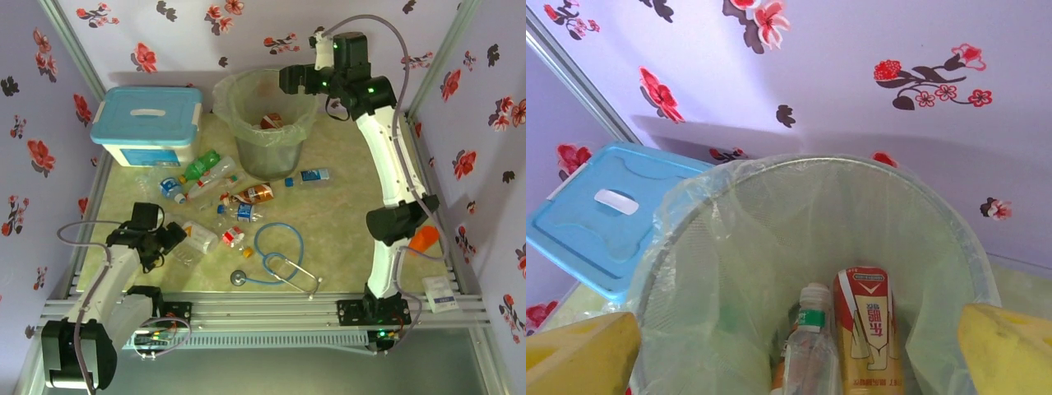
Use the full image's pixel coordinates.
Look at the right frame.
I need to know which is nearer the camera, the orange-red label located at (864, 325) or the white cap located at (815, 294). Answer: orange-red label
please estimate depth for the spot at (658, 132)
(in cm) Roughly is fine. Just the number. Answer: 70
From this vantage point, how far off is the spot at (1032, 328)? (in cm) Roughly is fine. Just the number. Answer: 7
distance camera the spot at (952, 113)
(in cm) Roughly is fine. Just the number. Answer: 35
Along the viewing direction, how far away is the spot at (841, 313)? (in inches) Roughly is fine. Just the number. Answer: 15
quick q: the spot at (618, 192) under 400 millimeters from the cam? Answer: no
